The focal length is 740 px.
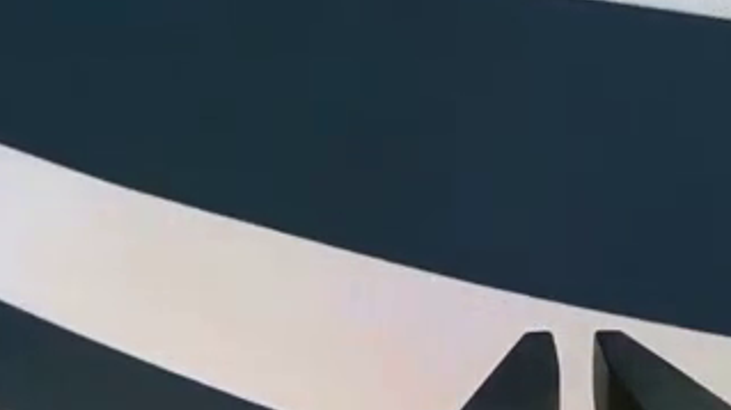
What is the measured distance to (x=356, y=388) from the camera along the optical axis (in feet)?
0.68

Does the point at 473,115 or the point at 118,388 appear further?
the point at 118,388

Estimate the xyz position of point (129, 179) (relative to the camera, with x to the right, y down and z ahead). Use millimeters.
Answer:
(-60, -6, 208)

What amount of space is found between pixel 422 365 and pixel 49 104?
11.8 centimetres

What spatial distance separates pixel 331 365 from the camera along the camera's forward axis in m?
0.21

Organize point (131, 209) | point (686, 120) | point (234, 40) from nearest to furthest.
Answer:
point (686, 120) < point (234, 40) < point (131, 209)

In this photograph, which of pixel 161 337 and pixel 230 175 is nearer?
pixel 230 175

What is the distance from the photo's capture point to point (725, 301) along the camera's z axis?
146 millimetres

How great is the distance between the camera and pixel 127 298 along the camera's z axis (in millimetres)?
234

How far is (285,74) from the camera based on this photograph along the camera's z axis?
16.8cm

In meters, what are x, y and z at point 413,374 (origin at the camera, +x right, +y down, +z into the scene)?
(0.013, 0.044, 0.194)

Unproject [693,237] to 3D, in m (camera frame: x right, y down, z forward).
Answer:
(0.067, 0.007, 0.143)

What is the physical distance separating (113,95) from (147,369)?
9.5 cm

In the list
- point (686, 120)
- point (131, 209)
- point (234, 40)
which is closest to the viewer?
point (686, 120)

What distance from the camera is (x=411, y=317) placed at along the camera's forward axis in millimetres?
186

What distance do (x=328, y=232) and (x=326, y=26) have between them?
0.05 m

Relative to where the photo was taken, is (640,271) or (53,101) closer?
(640,271)

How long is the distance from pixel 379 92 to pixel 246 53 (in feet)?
0.10

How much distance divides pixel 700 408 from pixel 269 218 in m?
0.13

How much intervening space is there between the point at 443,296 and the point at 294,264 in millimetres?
40

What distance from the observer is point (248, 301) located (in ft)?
0.69

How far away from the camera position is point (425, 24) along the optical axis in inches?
5.80

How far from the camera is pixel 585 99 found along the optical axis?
0.460 ft
